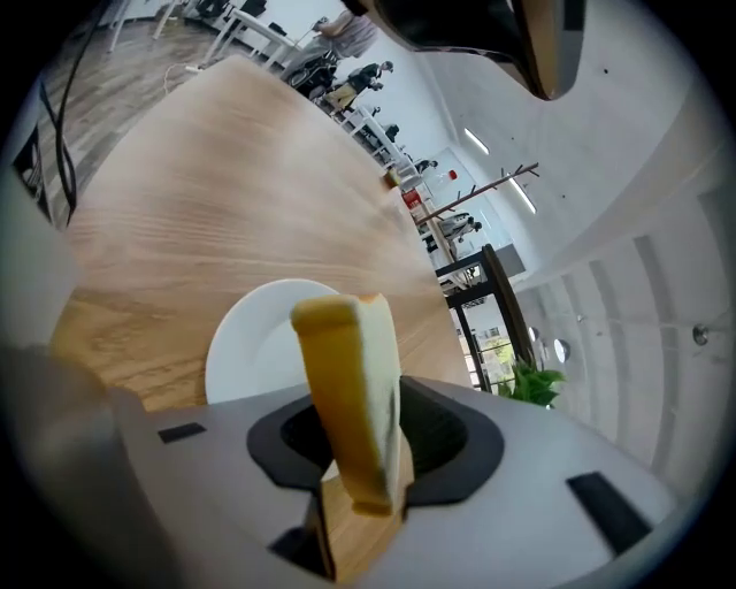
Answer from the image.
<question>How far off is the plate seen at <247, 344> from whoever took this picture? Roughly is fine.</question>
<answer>0.09 metres</answer>
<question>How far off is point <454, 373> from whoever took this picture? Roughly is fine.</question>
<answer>0.45 metres</answer>
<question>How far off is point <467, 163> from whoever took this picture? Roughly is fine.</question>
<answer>4.60 metres</answer>
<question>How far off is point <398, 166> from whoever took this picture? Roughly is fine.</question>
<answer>0.60 metres</answer>
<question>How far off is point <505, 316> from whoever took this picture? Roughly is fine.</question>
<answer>0.64 metres</answer>
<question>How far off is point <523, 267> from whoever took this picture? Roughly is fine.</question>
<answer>4.03 metres</answer>
